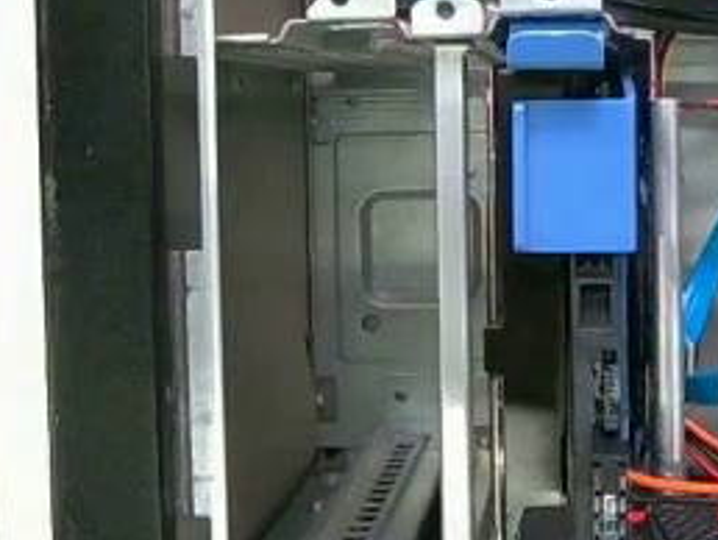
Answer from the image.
Query: Which sits further from the lens, the disk near 602,368 or pixel 4,34?
Result: pixel 4,34
Query: Which sits further from the lens, pixel 296,257 or pixel 616,471?
Result: pixel 296,257
Query: Which sits further from the lens, pixel 621,332 or pixel 391,254?
Result: pixel 391,254
Query: If you stretched a string from pixel 488,182 straight to the disk near 602,368, how long would it be? (Unit: mm) Leave out the unit.
Result: 39
Query: From the camera, how far is pixel 488,182? (Unit: mm) Leave out the unit.
Result: 195
Query: what is distance between pixel 616,471 and pixel 4,34
(Unit: mm) Leave out the unit.
Result: 267
Query: From the camera's point of view, is pixel 608,519 more than 90 millimeters away? (yes/no)
Result: Yes
